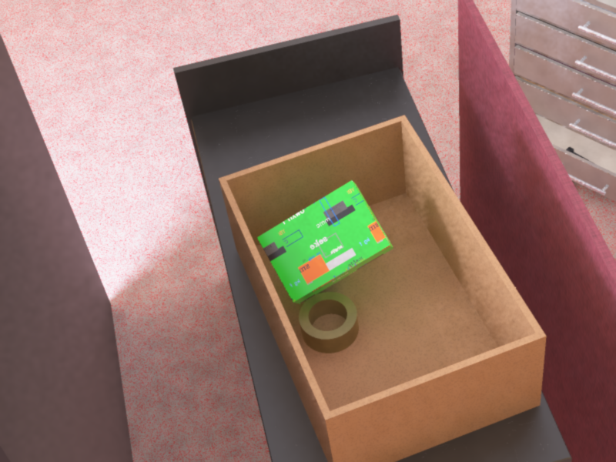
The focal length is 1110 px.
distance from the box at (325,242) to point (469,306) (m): 0.32
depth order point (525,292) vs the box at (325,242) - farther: point (525,292)
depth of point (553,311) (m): 2.44
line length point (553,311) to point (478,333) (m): 0.36
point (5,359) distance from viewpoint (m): 1.68
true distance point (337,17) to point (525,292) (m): 1.53
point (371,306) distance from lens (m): 2.22
